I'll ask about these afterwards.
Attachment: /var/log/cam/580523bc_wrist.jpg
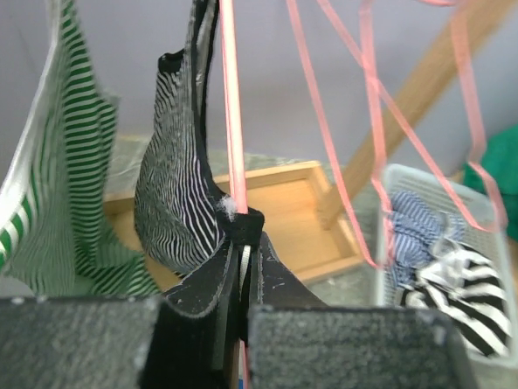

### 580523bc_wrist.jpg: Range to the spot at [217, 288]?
3.3 in

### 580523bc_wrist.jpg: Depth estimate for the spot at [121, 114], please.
27.0 in

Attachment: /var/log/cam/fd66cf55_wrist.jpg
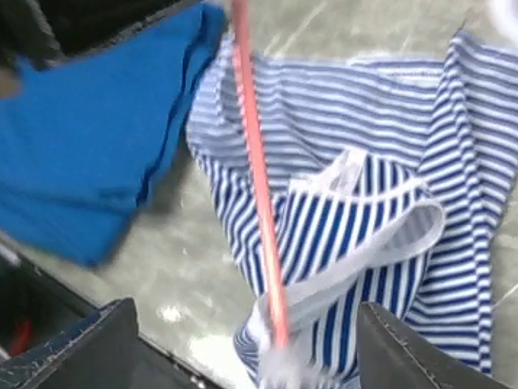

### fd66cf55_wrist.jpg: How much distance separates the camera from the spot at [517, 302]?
15.8 in

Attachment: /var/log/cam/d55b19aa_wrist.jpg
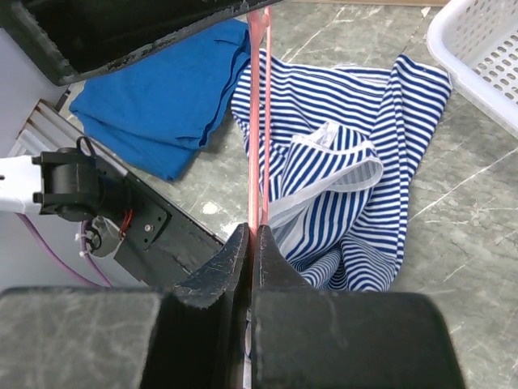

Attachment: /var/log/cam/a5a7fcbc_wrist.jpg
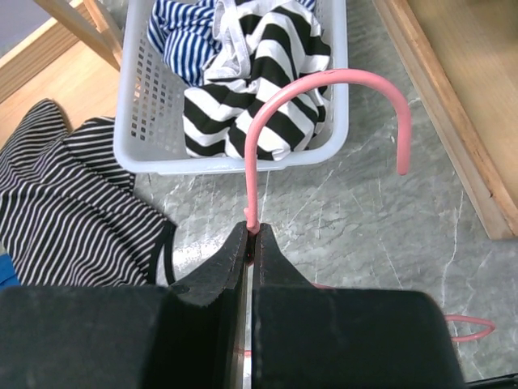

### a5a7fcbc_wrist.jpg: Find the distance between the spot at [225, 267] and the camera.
3.6 in

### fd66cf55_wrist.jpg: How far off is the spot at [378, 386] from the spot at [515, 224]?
13.5 in

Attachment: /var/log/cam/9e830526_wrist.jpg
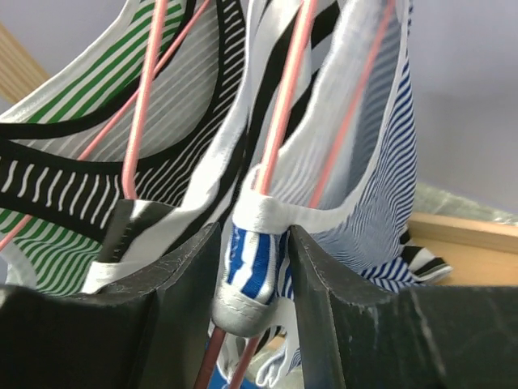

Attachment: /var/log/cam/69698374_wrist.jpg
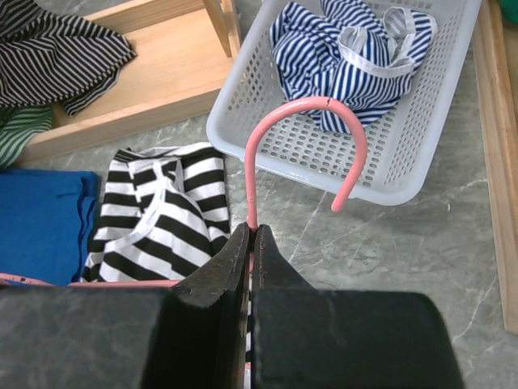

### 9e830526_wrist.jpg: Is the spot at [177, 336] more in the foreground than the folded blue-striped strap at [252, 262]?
Yes

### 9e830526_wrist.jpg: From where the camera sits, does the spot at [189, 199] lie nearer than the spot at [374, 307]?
No

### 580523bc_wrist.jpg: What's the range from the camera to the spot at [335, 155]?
31.4 in

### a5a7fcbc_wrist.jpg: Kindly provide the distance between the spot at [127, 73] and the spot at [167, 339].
16.4 in

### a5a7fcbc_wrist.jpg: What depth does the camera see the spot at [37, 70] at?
21.7 in

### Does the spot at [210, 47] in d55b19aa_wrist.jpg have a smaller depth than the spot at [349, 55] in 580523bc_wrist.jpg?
Yes

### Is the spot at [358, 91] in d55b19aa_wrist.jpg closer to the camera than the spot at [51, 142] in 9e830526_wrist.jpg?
No

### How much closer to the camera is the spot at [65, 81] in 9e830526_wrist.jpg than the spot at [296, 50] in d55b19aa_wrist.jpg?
8.7 in

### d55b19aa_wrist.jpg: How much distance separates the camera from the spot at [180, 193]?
19.6 in

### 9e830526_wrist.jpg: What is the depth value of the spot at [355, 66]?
5.8 in

